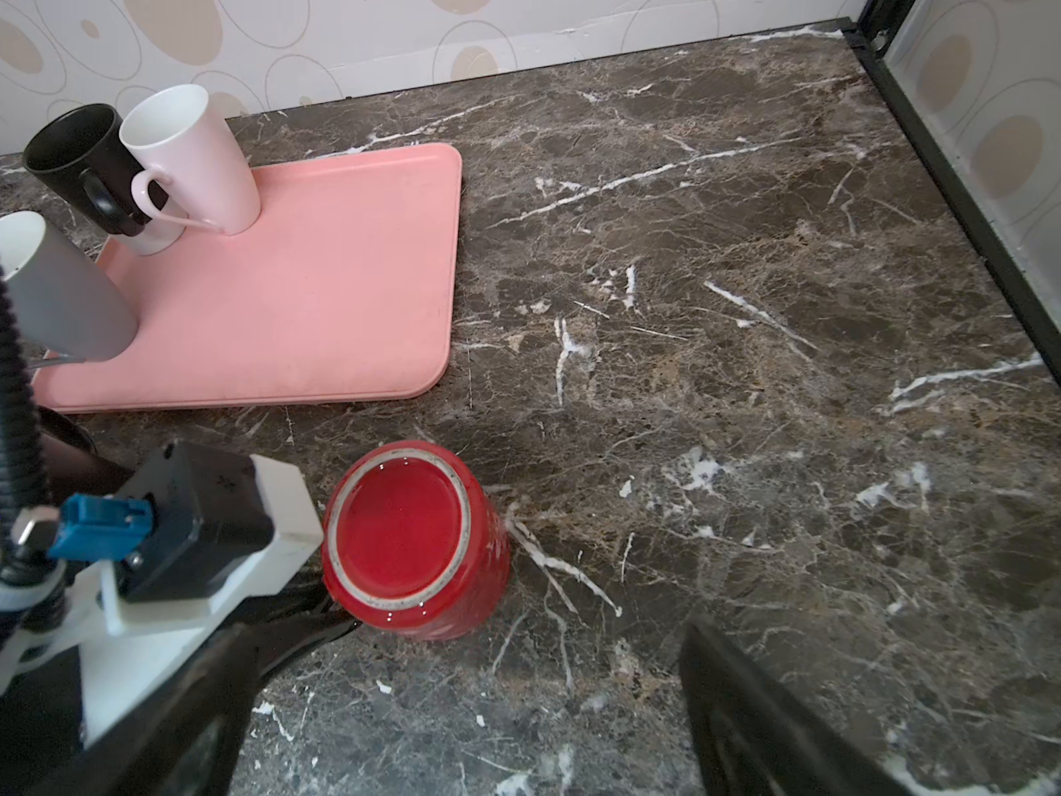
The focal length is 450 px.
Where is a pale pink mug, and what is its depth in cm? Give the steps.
Position in the image: (187, 150)
Edge pixels: (133, 197), (236, 142)
Size in the image = sqrt((236 - 133)**2 + (197 - 142)**2) = 117 px
Physical size ~ 9.7 cm
Depth = focal length * physical size / size in the image = 450 * 9.7 / 117 = 37.3 cm
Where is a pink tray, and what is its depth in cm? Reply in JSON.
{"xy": [302, 310], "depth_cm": 39.1}
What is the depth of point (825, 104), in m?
0.397
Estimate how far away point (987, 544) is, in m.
0.236
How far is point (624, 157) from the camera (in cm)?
41.1
